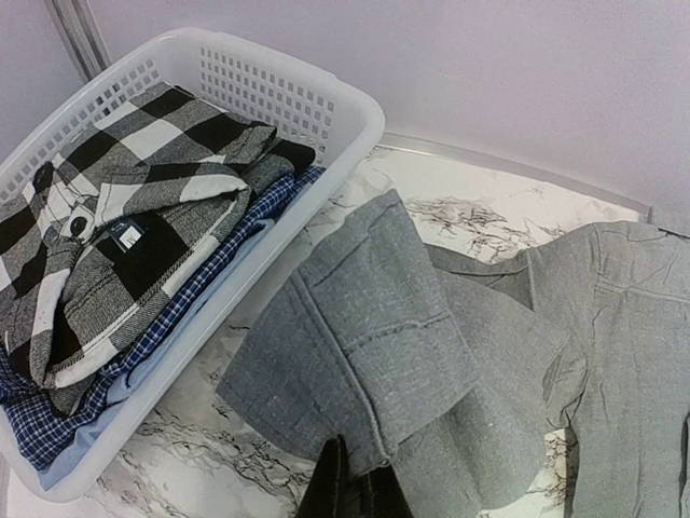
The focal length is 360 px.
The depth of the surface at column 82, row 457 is 0.14 m.
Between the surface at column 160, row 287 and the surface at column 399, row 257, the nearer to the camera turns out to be the surface at column 399, row 257.
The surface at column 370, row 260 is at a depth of 0.11 m.
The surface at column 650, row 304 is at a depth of 0.32 m.
